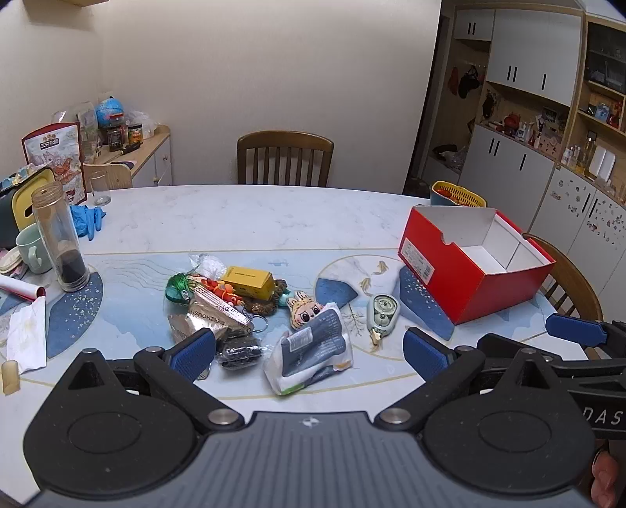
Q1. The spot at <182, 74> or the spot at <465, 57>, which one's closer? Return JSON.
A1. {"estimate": "spot at <182, 74>"}

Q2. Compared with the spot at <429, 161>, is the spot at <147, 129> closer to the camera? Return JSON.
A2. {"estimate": true}

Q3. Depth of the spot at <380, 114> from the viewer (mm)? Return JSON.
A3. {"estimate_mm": 1366}

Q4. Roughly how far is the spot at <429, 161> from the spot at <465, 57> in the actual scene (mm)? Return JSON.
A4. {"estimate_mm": 1408}

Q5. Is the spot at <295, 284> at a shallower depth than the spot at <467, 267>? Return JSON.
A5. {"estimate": false}

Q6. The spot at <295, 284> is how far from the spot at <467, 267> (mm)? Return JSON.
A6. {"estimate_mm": 278}

